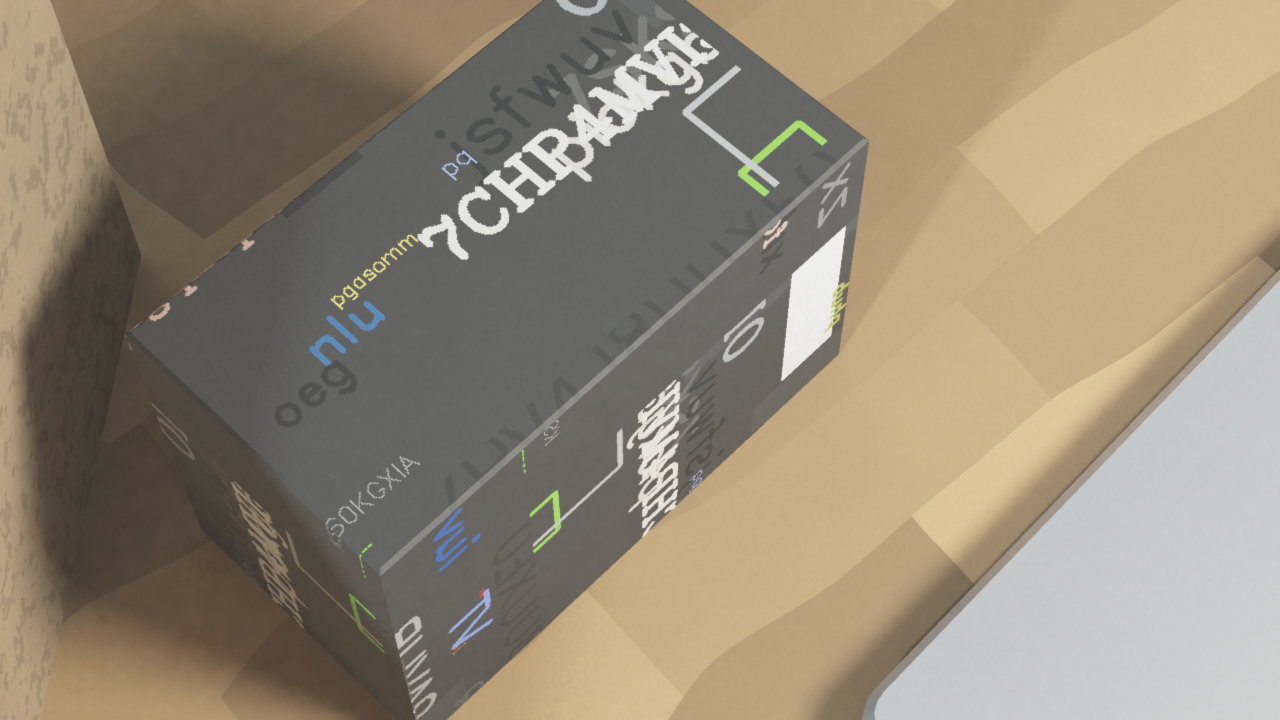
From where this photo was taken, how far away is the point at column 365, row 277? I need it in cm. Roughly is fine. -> 41 cm.
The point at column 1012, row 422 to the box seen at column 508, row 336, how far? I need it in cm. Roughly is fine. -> 13 cm.
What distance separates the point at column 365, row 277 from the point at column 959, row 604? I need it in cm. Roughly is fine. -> 13 cm.
